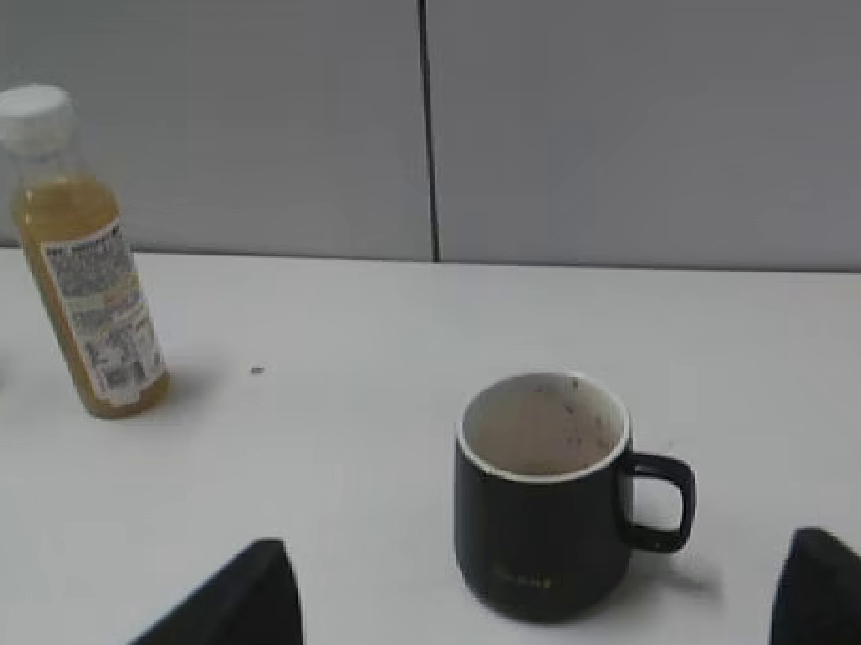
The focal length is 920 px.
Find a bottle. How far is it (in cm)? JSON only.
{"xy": [64, 212], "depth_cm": 48.4}
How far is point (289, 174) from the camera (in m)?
0.653
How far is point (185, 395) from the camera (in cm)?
57.3
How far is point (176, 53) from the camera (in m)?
0.600
